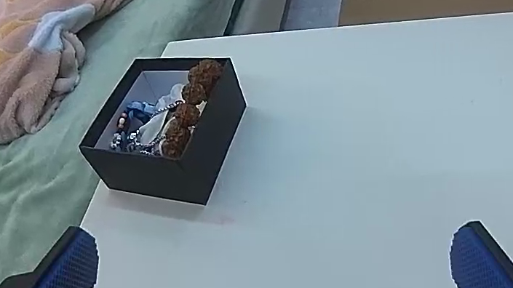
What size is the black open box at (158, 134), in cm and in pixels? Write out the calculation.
Physical span ≈ 13.5 cm
Opposite edges: (135, 192), (191, 57)
Span in the image = √((191 − 135)² + (192 − 57)²) = 146 px
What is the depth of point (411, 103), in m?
0.389
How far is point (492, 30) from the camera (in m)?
0.427
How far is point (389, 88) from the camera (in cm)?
40.9
